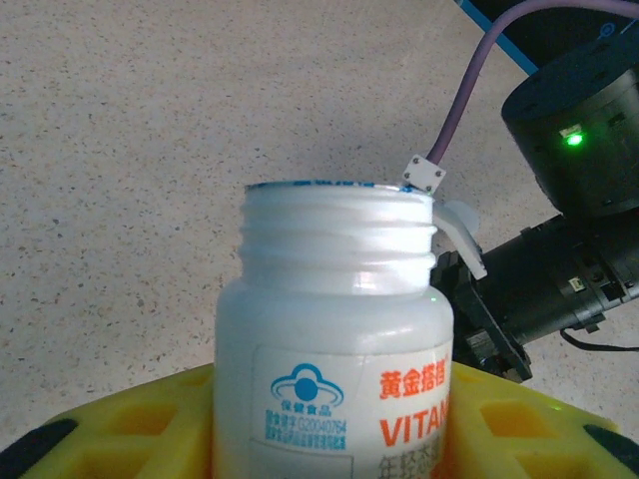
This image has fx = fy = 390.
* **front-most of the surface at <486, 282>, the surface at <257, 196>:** surface at <257, 196>
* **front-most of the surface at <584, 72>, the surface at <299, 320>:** surface at <299, 320>
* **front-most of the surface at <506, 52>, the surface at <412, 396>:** surface at <412, 396>
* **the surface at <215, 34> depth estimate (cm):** 42.0
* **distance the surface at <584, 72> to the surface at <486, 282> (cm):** 11.1
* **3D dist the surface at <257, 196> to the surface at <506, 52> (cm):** 74.5
